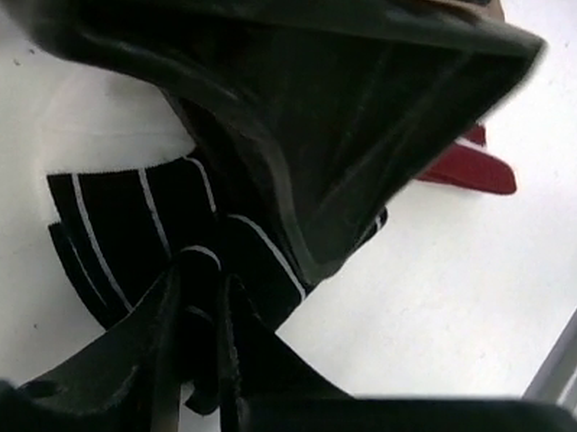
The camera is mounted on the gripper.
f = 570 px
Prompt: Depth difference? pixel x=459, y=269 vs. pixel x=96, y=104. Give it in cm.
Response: 7.4

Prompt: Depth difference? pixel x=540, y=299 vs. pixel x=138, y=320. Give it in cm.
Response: 15.5

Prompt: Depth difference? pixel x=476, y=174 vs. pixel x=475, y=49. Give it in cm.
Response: 10.8

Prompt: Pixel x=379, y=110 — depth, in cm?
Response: 11.4

